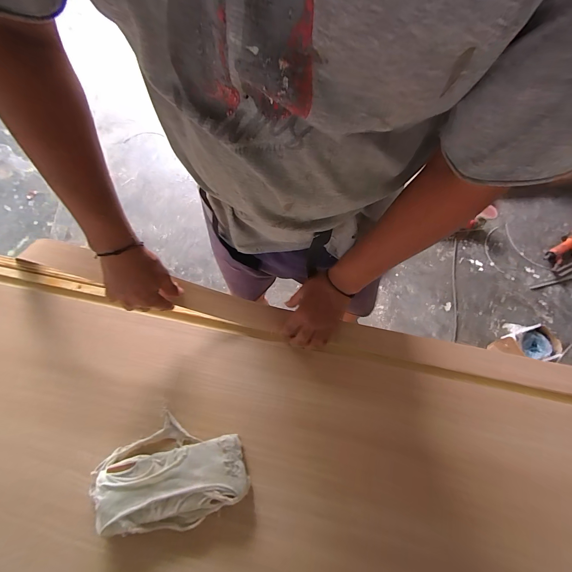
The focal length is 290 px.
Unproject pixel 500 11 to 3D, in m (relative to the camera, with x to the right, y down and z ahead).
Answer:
(0.105, -0.134, 0.140)

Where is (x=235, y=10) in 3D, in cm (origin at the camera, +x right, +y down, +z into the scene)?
(-2.7, -14.5, 15.1)

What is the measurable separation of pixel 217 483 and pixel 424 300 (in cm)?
114.2

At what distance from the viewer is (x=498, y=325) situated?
3.937ft

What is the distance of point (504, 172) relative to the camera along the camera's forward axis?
243mm

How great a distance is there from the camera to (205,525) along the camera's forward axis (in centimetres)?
40.9

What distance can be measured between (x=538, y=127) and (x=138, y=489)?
58.1cm

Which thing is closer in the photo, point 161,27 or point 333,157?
point 161,27

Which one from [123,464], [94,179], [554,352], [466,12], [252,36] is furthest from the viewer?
[554,352]

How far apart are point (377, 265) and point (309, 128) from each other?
204 millimetres

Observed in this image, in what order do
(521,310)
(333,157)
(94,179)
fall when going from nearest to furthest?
(333,157)
(94,179)
(521,310)

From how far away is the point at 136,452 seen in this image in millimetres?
442

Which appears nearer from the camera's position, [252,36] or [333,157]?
[252,36]

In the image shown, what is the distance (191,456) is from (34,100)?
1.512 feet

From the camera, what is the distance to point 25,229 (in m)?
1.444

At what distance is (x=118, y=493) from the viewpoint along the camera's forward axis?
0.394 m

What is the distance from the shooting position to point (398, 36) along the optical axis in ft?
0.491

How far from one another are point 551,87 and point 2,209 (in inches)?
82.95

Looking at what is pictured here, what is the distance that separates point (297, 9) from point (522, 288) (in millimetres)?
1530

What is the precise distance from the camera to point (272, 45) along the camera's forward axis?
16.7cm

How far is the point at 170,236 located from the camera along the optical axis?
56.12 inches

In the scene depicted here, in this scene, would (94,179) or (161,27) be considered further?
(94,179)

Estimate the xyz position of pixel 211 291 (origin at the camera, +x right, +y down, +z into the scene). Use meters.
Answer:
(-0.129, 0.009, 0.496)
